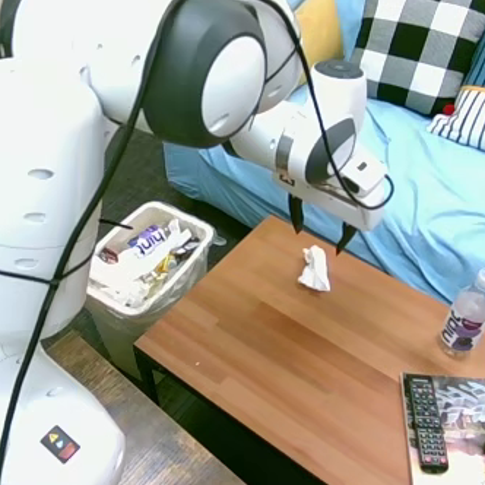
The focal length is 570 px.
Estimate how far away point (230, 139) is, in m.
0.800
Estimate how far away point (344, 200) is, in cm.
90.7
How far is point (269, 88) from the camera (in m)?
0.548
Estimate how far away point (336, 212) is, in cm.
93.3
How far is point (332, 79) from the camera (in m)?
0.761
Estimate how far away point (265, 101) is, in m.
0.566
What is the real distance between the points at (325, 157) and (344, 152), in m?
0.046
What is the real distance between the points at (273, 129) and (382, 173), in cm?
20.6
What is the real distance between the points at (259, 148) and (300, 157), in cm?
6.3
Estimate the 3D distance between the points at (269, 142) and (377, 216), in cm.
24.1
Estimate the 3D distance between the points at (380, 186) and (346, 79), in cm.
19.4
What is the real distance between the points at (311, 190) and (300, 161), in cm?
19.9
